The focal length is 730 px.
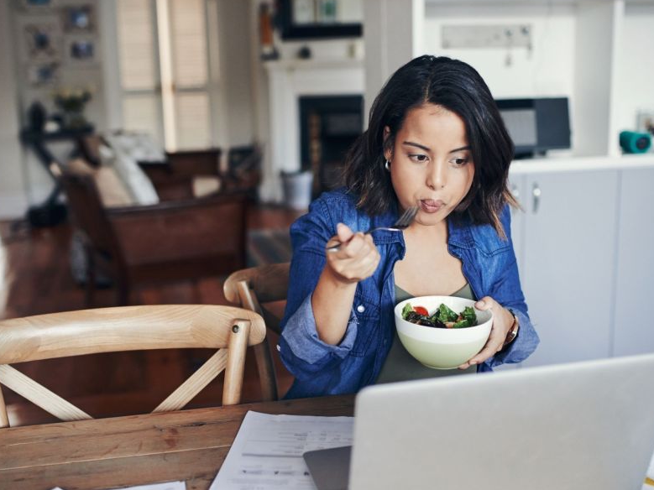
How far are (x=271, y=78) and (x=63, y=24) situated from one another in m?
2.24

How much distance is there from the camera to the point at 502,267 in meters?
1.35

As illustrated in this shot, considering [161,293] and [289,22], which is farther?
[289,22]

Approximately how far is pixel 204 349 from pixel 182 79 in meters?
5.34

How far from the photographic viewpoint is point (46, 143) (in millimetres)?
7516

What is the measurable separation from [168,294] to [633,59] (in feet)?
9.60

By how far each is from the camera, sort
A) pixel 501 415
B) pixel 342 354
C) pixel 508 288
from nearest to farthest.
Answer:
1. pixel 501 415
2. pixel 342 354
3. pixel 508 288

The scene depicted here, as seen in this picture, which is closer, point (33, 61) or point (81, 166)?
point (81, 166)

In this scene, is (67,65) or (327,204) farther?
(67,65)

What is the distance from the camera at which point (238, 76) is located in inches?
324

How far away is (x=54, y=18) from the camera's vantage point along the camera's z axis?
7507 mm

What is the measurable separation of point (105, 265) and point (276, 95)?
408cm

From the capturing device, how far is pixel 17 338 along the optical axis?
1.16 meters

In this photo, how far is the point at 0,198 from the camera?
7.57m

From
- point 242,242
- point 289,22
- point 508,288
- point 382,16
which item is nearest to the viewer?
point 508,288

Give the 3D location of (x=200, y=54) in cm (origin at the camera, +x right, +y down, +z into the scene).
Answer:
(-141, -212, 808)

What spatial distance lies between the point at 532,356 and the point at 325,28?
17.1 ft

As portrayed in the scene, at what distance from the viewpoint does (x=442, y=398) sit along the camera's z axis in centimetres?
59

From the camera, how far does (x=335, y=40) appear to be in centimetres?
730

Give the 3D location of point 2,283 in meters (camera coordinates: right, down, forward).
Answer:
(-2.18, 0.26, 4.88)

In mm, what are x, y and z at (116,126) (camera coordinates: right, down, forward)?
(-2273, -1282, 7844)

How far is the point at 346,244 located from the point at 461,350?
22 centimetres

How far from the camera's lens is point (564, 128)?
2.85 meters
